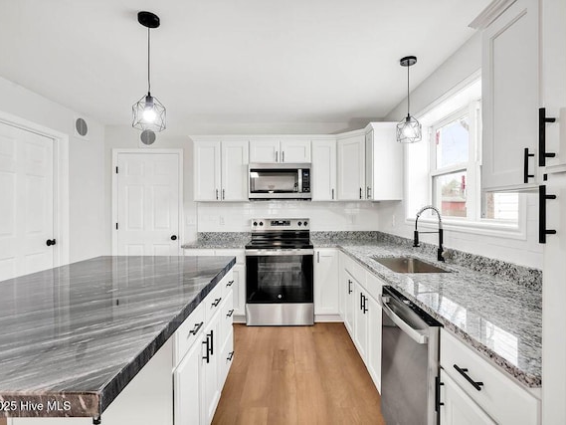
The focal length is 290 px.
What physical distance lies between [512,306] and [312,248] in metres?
2.16

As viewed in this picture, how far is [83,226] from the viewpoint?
147 inches

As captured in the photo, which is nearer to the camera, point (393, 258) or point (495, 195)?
point (495, 195)

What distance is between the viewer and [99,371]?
2.22ft

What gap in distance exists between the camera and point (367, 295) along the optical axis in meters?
2.16

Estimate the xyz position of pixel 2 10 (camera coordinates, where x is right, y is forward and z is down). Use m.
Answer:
(-1.63, 1.79, -1.18)

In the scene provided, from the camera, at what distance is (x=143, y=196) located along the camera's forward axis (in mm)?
4007

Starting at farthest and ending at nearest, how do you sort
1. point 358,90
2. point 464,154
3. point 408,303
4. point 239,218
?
point 239,218 > point 358,90 > point 464,154 > point 408,303

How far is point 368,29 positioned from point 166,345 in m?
2.07

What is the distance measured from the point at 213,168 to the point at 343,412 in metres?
2.79

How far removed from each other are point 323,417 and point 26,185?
11.2 feet

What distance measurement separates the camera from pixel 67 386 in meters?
0.62

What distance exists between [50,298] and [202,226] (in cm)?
271

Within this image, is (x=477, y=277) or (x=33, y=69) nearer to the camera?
(x=477, y=277)

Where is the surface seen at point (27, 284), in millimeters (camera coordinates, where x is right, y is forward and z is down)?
(-1231, 1477, 346)

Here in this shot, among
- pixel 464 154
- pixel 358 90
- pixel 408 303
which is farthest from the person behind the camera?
pixel 358 90

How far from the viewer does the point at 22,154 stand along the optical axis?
3.00m

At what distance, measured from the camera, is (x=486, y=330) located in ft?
3.10

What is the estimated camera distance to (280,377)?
227 centimetres

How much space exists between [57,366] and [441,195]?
9.56 feet

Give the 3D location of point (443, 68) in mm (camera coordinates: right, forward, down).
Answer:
(1267, 2256, -1139)

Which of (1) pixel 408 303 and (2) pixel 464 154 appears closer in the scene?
(1) pixel 408 303

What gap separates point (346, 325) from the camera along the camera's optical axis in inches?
116
